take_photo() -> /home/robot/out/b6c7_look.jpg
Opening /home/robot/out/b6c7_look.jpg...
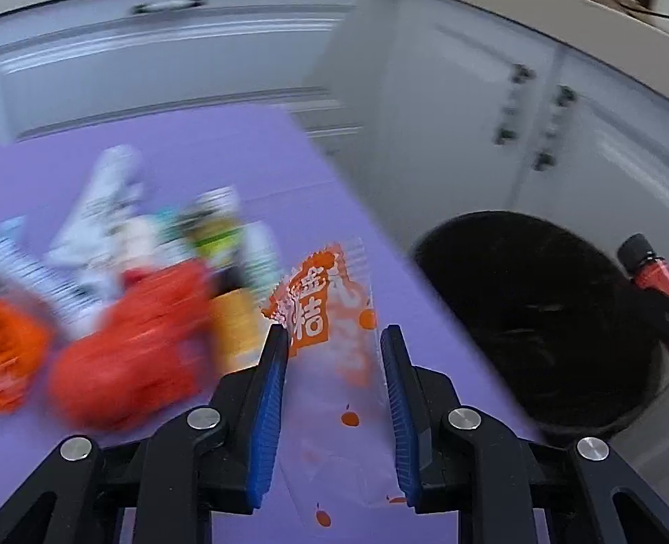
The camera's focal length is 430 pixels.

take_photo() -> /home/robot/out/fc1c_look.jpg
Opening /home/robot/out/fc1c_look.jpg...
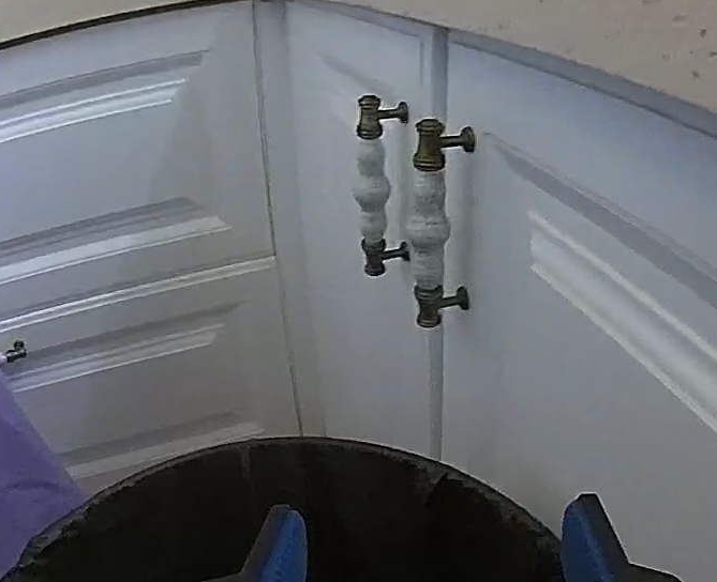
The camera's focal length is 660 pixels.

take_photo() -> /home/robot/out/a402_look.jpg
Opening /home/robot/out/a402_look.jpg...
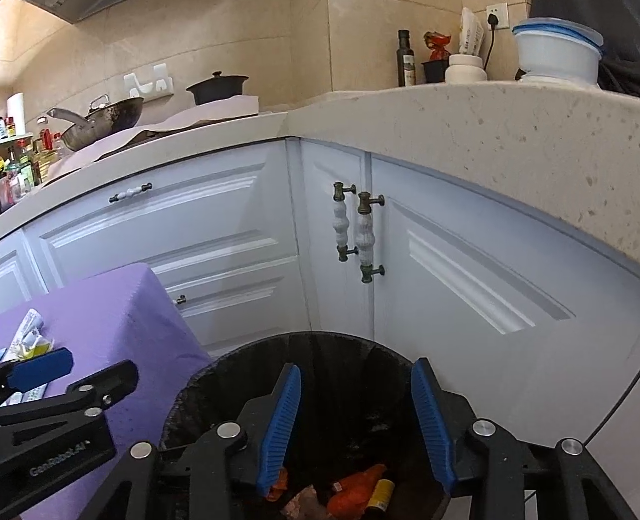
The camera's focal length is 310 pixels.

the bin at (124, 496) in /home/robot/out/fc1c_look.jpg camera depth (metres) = 0.294
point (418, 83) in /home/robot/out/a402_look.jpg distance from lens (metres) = 0.736
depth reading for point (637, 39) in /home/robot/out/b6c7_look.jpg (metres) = 0.291
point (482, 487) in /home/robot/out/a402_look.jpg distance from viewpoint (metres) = 0.048
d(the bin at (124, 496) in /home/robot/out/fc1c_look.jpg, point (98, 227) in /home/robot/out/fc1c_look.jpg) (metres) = 0.487
